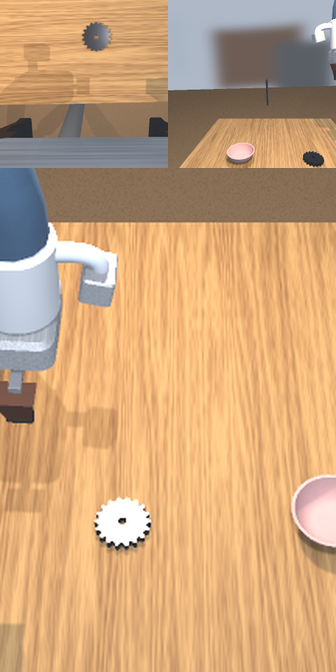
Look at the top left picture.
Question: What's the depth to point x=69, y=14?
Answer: 0.297 metres

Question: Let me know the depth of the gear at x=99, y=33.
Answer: 0.293 metres

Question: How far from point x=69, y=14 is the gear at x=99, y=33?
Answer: 0.070 metres

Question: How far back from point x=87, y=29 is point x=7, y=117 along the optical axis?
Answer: 1.005 metres

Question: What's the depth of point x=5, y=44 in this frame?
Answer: 0.320 metres

